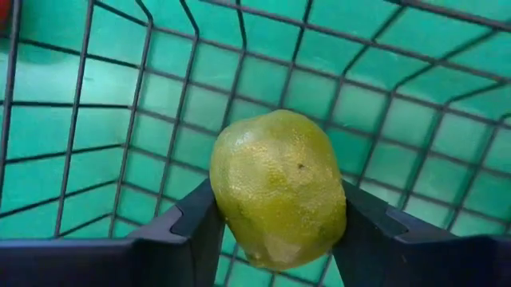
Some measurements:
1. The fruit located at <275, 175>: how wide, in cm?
Approximately 3.9 cm
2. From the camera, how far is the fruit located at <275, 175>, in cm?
Approximately 7.6 cm
